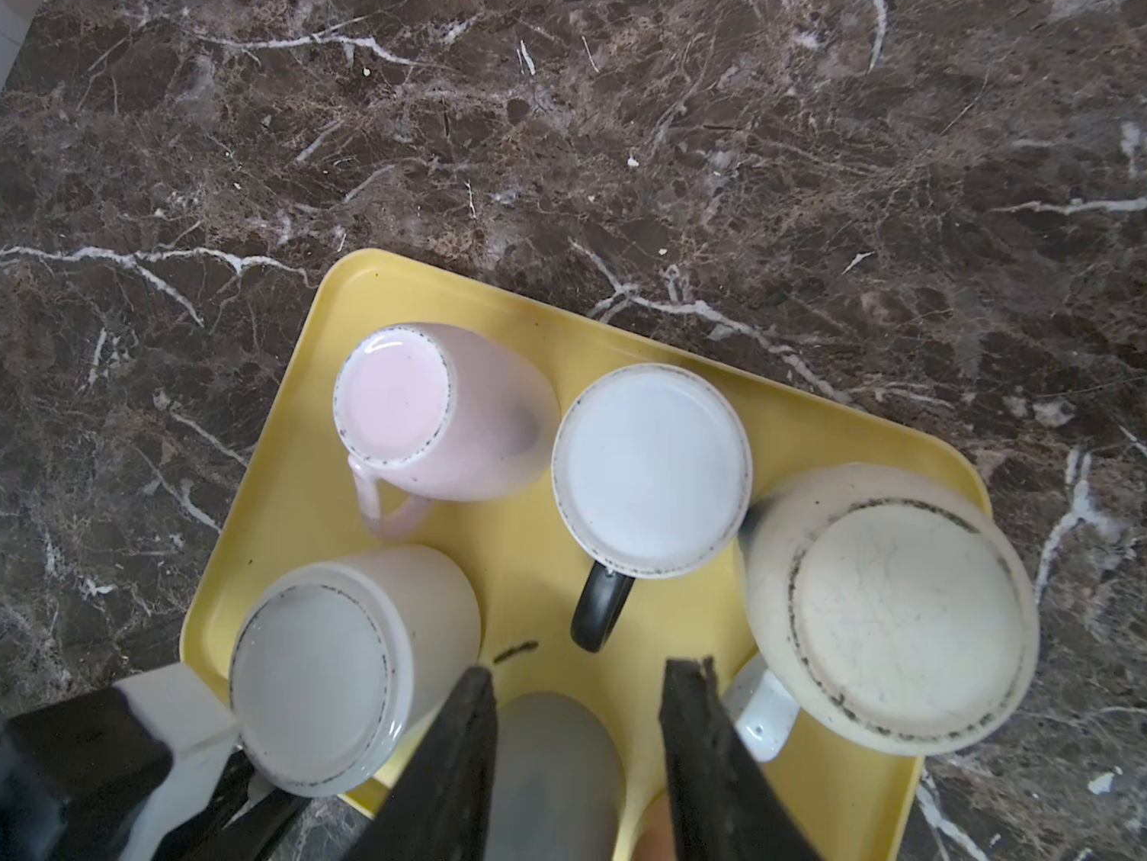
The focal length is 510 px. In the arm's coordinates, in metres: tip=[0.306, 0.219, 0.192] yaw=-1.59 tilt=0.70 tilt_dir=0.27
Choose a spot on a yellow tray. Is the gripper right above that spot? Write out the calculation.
Yellow tray: at (847, 789)
Spot straight below the gripper: (655, 572)
Error right in the picture ≈ 0.084 m
Error up in the picture ≈ -0.087 m
Picture right, in the arm's axes = (cos(yaw), sin(yaw)) = (cos(-1.59), sin(-1.59)) = (-0.019, -1.000)
Picture up, in the arm's axes = (-sin(yaw), cos(yaw)) = (1.000, -0.019)
Move = error right × picture right + error up × picture up = 0.084 × (-0.019, -1.000) + (-0.087) × (1.000, -0.019) = (-0.089, -0.082) m
New position = tip + move = (0.306, 0.219) + (-0.089, -0.082) = (0.217, 0.137) m
Length of the move = √((-0.089)² + (-0.082)²) = 0.121 m
Lined up (within 0.02 m)? 0.121 ≥ 0.02, so no
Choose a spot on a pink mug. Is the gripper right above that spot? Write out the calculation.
Pink mug: at (446, 414)
Spot straight below the gripper: (655, 572)
Error right in the picture ≈ -0.066 m
Error up in the picture ≈ 0.063 m
Picture right, in the arm's axes = (cos(yaw), sin(yaw)) = (cos(-1.59), sin(-1.59)) = (-0.019, -1.000)
Picture up, in the arm's axes = (-sin(yaw), cos(yaw)) = (1.000, -0.019)
Move = error right × picture right + error up × picture up = -0.066 × (-0.019, -1.000) + 0.063 × (1.000, -0.019) = (0.064, 0.065) m
New position = tip + move = (0.306, 0.219) + (0.064, 0.065) = (0.370, 0.284) m
Length of the move = √(0.064² + 0.065²) = 0.091 m
Lined up (within 0.02 m)? 0.091 ≥ 0.02, so no
